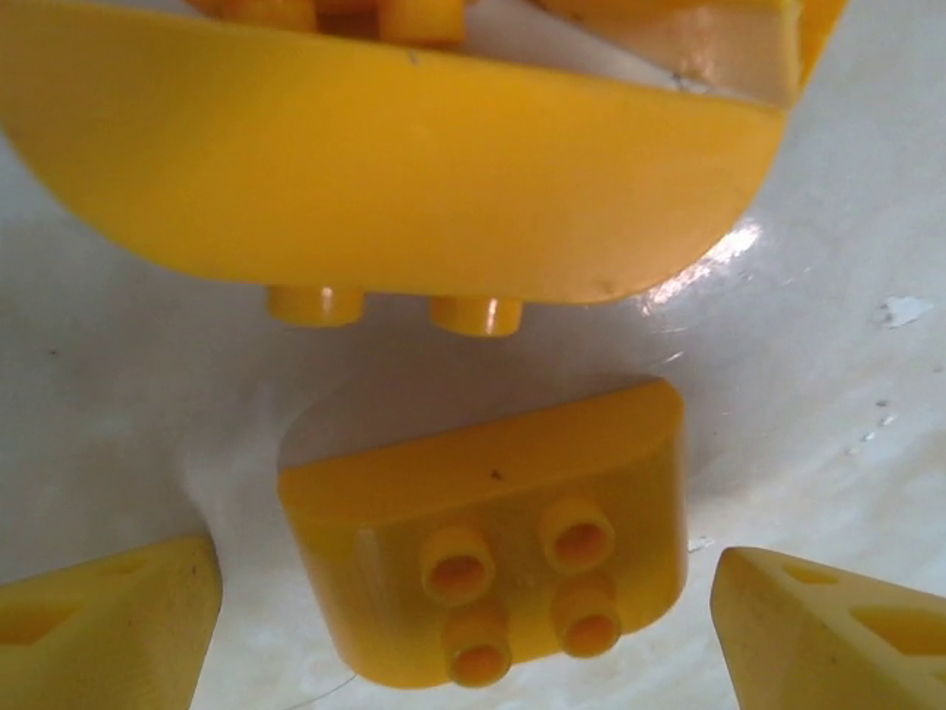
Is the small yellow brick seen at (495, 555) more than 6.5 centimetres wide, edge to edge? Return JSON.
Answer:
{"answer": false}
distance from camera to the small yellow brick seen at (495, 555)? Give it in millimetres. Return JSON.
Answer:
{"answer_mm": 78}
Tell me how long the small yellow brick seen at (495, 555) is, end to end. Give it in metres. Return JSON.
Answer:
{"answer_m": 0.056}
